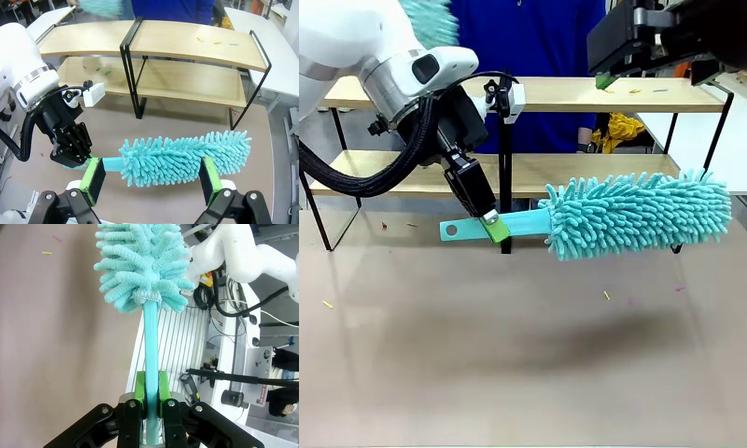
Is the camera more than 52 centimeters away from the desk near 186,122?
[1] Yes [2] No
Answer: 1
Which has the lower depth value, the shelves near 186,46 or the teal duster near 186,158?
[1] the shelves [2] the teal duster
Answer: 2
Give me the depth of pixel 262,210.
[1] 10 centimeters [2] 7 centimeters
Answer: 2
